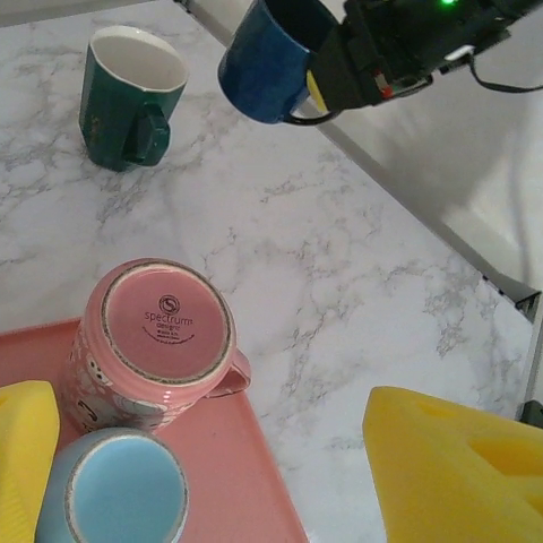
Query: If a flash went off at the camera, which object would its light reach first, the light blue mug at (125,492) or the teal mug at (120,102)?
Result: the light blue mug
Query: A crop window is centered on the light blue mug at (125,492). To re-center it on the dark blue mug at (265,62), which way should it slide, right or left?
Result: right
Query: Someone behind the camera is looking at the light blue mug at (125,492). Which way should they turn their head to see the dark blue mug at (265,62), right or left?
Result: right
